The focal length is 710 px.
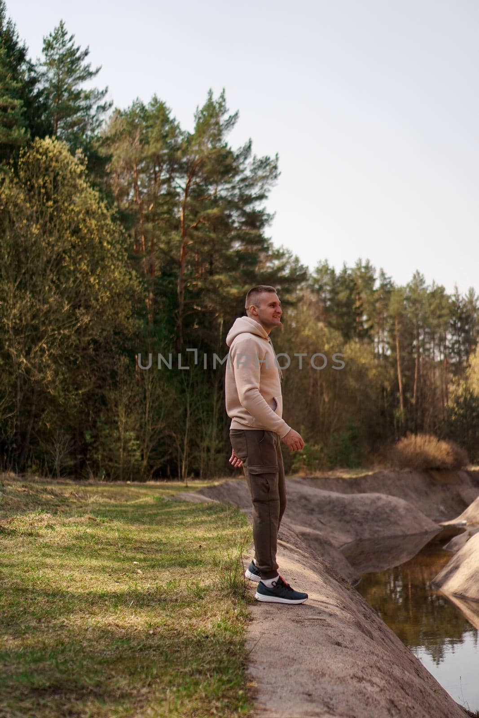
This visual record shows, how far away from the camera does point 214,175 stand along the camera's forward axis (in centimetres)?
2833

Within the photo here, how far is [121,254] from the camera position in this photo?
2128 centimetres

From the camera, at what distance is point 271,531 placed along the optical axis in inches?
199

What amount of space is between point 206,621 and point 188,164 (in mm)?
25753

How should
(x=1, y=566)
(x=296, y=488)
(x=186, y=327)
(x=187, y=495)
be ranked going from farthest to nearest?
1. (x=186, y=327)
2. (x=296, y=488)
3. (x=187, y=495)
4. (x=1, y=566)

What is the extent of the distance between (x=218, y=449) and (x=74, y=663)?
22.9 meters

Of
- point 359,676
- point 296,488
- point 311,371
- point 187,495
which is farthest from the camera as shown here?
point 311,371

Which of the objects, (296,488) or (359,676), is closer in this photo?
(359,676)

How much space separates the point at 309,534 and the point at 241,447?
9.16 meters

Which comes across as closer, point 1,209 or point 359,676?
point 359,676

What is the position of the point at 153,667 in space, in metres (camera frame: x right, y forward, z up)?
(-0.44, 3.67, -1.59)

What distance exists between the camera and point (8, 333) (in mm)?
18297

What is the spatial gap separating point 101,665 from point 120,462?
59.1ft

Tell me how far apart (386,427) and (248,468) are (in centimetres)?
3731

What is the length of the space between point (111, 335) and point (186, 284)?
7264 mm

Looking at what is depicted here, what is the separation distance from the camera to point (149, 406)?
22891 mm

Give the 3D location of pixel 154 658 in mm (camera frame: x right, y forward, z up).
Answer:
(-458, 3822, -1610)

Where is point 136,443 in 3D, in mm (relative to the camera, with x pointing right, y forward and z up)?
(-3163, 21828, -2592)

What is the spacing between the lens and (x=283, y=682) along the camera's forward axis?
3666 millimetres

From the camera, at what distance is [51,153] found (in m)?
20.0

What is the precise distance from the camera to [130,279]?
22.2 metres

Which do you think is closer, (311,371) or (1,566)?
(1,566)

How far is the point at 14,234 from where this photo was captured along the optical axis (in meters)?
19.0
